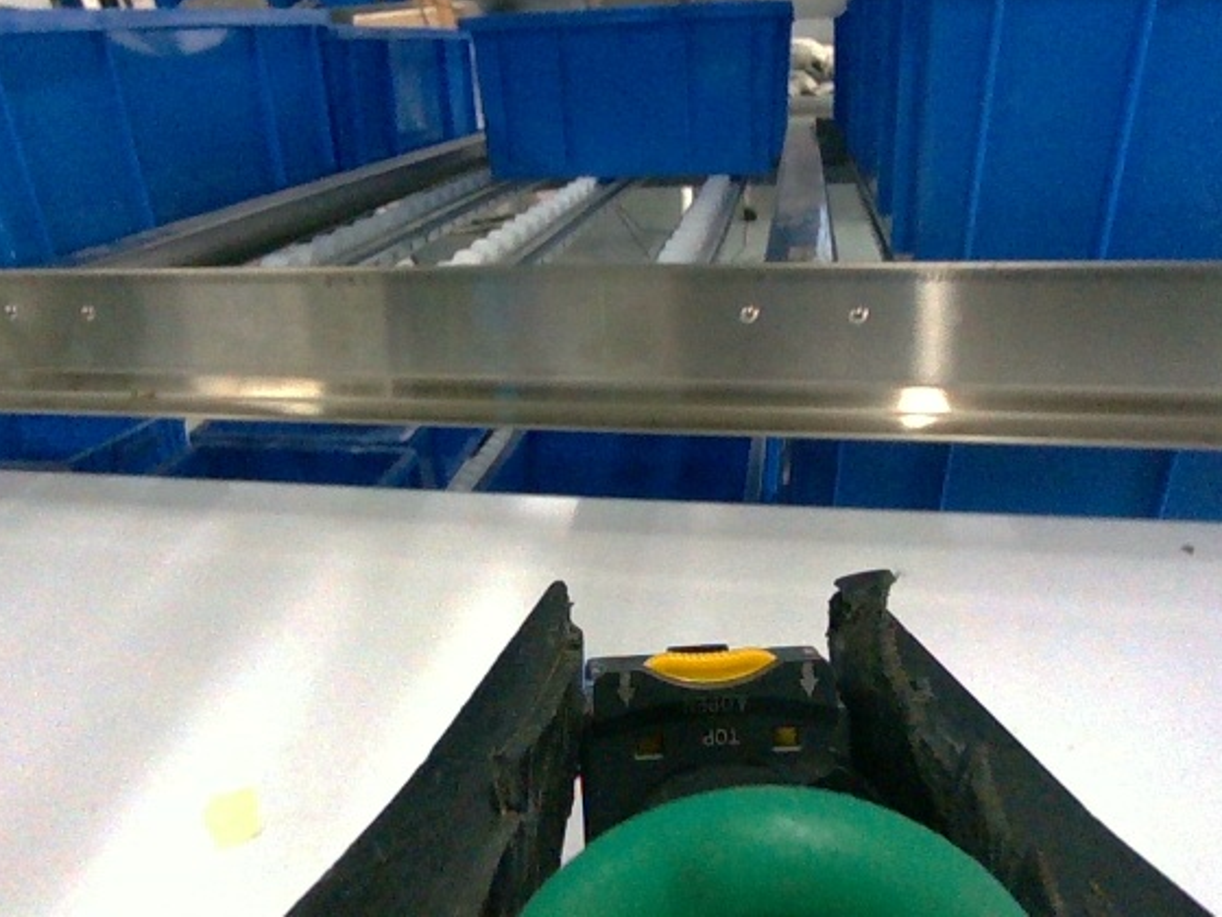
Query: What's the end-to-end length of the ribbed blue bin at (701, 110)? [meters] Number only.
Result: 0.32
Query: How wide does the ribbed blue bin at (701, 110) measure? [meters] Number only.
Result: 0.16
